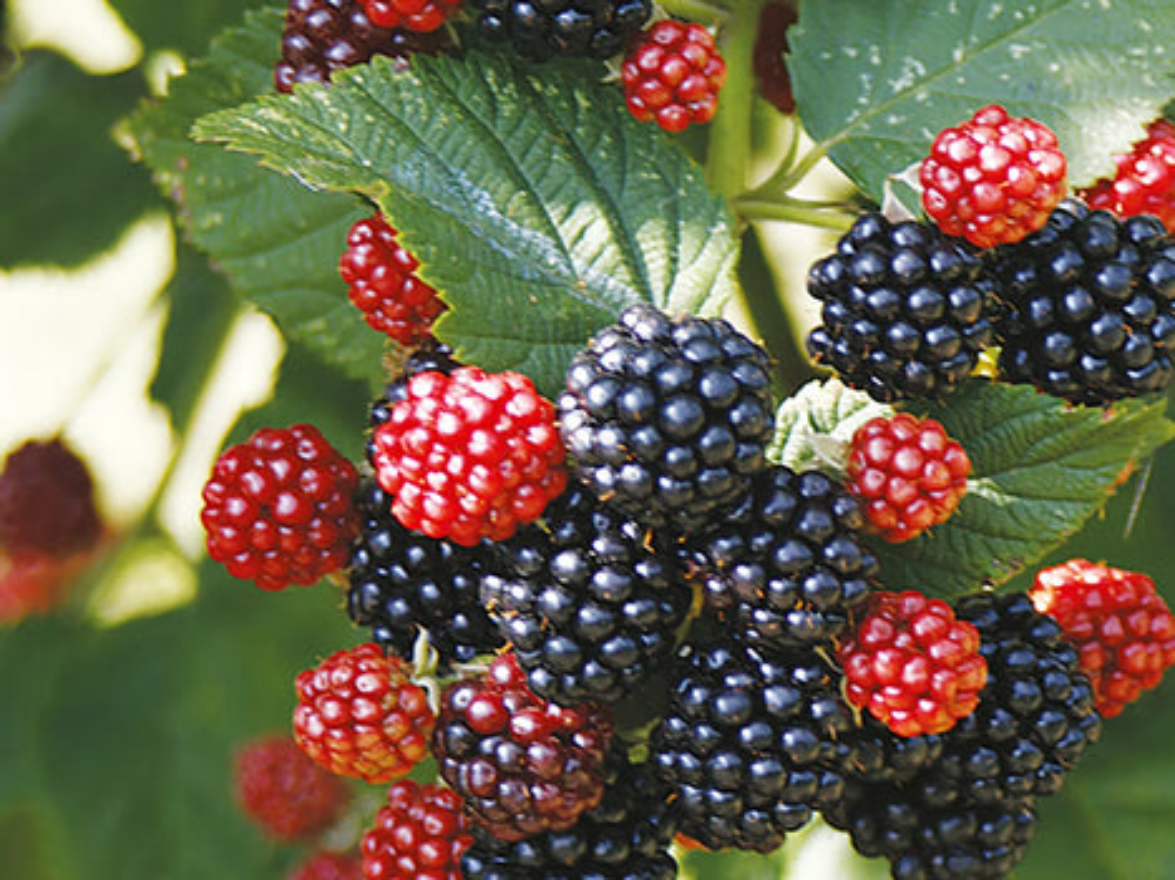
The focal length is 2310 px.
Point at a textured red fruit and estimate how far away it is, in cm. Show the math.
Position in the image: (469, 456)
Opposite edges: (376, 461), (562, 446)
Span in pixels = sqrt((562 - 376)^2 + (461 - 446)^2) = 187 px
True span ≈ 1.9 cm
Depth = focal length * true span / span in pixels = 2310 * 1.9 / 187 = 23.5 cm
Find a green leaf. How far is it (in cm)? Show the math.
Position in the image: (506, 194)
Opposite edges: (215, 114), (728, 285)
Span in pixels = sqrt((728 - 215)^2 + (285 - 114)^2) = 541 px
True span ≈ 6.0 cm
Depth = focal length * true span / span in pixels = 2310 * 6.0 / 541 = 25.6 cm
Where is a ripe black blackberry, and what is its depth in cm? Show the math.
Position in the image: (668, 416)
Opposite edges: (665, 526), (670, 315)
Span in pixels = sqrt((670 - 665)^2 + (526 - 315)^2) = 211 px
True span ≈ 2.1 cm
Depth = focal length * true span / span in pixels = 2310 * 2.1 / 211 = 23.0 cm
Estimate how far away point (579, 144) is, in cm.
26.4
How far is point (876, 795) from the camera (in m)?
0.27
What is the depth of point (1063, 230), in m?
0.25
